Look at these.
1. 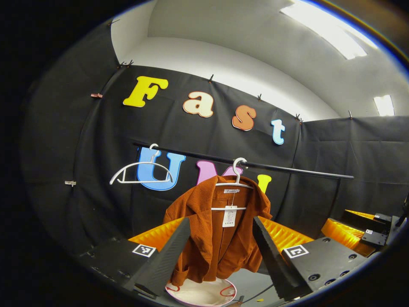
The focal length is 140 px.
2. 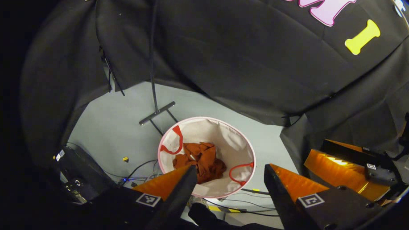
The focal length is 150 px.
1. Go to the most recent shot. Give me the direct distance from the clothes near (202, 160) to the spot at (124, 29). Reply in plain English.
roughly 40.7 inches
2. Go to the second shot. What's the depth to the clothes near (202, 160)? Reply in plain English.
Approximately 32.8 inches.
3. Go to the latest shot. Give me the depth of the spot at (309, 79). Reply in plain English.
Approximately 25.0 inches.
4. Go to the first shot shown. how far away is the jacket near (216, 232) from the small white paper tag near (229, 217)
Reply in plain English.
Estimated: 3.0 inches.
